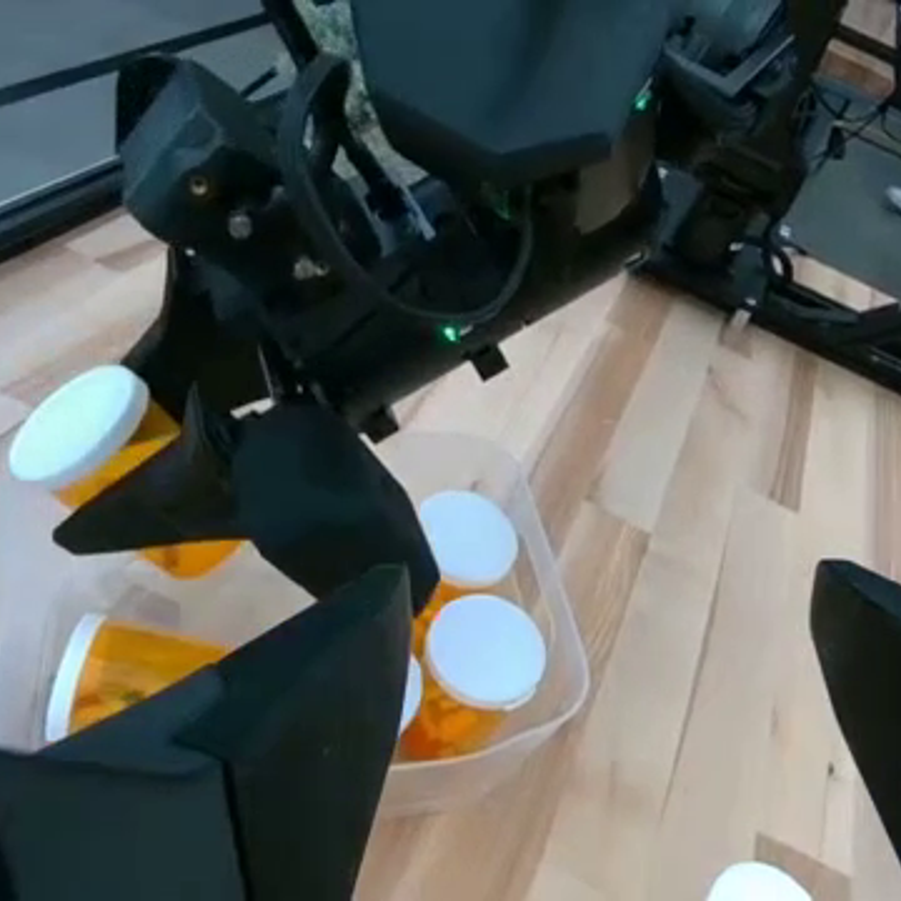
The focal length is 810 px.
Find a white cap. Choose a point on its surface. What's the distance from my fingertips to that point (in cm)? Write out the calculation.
Where the fingertips would meet: pixel (622, 599), depth ≈ 11.0 cm
White cap: pixel (81, 424), depth ≈ 24.6 cm
Forward = object depth − fingertip depth = 24.6 − 11.0 = 13.6 cm
Right of the fingertips ≈ -15.2 cm
Down from the fingertips ≈ -2.9 cm
Distance = √(forward² + right² + down²) = √(13.6² + (-15.2)² + (-2.9)²) = 20.6 cm
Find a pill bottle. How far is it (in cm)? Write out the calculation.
Location: (481, 641)
Edge pixels: (462, 755), (498, 599)
Size in the image = √((498 − 462)² + (755 − 599)²) = 160 px
True size ≈ 5.9 cm
Distance from the camera = focal length × true size / size in the image = 810 × 5.9 / 160 = 29.9 cm
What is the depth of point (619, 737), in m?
0.372
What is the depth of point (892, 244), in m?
3.062
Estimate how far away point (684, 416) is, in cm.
57.3
